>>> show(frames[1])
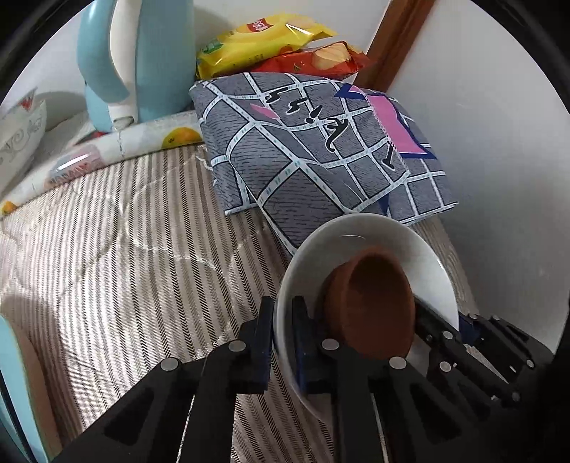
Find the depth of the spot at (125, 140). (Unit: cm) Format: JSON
{"result_cm": 14.6}

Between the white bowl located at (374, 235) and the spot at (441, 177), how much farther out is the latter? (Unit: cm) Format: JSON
{"result_cm": 7.4}

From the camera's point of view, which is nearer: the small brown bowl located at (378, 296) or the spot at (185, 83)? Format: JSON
{"result": "small brown bowl located at (378, 296)"}

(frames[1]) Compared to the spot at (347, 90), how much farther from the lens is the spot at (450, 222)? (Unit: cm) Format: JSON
{"result_cm": 15.0}

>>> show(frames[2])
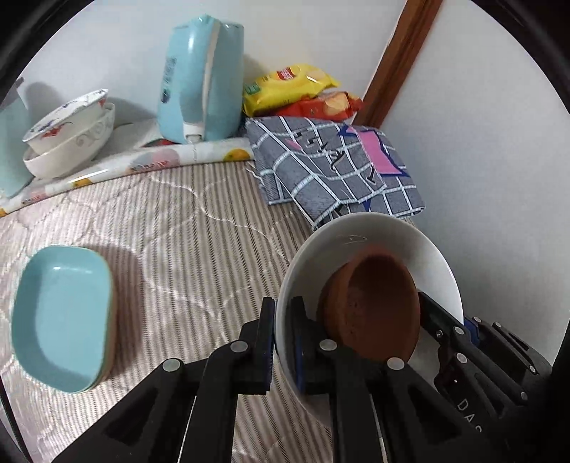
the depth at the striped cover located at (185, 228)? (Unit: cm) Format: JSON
{"result_cm": 23.5}

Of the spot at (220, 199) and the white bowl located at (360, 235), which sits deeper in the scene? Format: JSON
{"result": "spot at (220, 199)"}

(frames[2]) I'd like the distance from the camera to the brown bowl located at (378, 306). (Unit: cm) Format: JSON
{"result_cm": 12.4}

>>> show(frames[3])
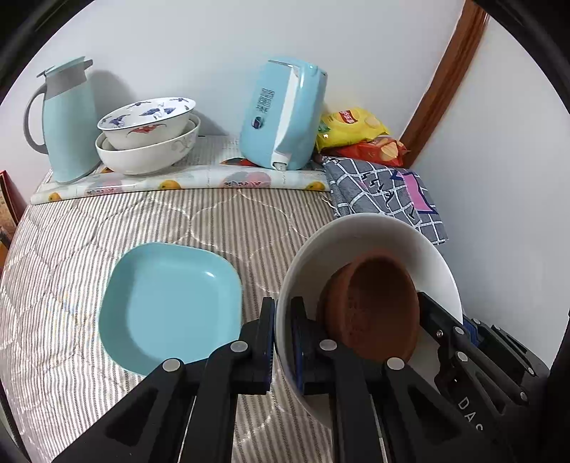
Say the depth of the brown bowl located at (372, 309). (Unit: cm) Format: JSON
{"result_cm": 12.6}

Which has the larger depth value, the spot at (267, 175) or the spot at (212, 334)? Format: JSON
{"result": "spot at (267, 175)"}

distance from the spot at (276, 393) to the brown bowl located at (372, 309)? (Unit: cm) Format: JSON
{"result_cm": 14.8}

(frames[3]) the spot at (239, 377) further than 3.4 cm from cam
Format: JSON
{"result": true}

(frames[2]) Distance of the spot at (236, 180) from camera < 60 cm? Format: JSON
{"result": true}

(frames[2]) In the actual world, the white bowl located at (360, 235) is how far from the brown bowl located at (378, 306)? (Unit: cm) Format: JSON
{"result_cm": 4.6}

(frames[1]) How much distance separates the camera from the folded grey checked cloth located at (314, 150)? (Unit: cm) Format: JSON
{"result_cm": 16.3}

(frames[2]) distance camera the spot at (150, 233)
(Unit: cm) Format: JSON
{"result_cm": 22.1}

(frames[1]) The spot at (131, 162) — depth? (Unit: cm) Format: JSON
{"result_cm": 16.7}

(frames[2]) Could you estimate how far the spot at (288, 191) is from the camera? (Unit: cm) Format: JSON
{"result_cm": 24.9}

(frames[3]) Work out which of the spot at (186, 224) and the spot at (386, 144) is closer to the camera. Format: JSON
{"result": "spot at (186, 224)"}

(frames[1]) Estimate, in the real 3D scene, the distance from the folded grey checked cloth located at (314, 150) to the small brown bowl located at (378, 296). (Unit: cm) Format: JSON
{"result_cm": 12.0}

